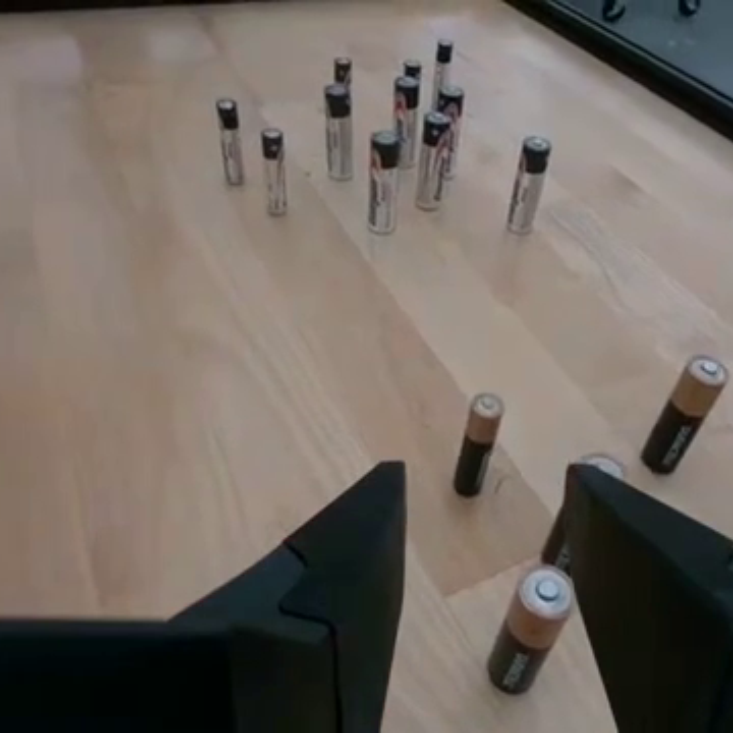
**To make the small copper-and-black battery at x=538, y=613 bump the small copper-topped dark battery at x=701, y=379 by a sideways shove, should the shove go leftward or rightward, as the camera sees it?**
rightward

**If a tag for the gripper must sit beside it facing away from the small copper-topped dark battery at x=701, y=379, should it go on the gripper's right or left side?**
left

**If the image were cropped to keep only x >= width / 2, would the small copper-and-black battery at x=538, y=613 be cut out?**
no

